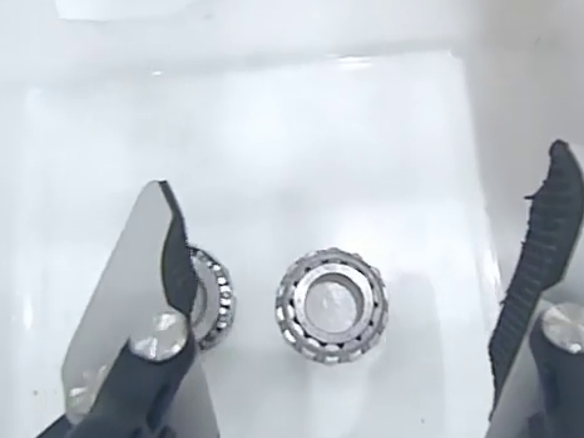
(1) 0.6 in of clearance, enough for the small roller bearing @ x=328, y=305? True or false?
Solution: False
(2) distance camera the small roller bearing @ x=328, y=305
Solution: 20 cm
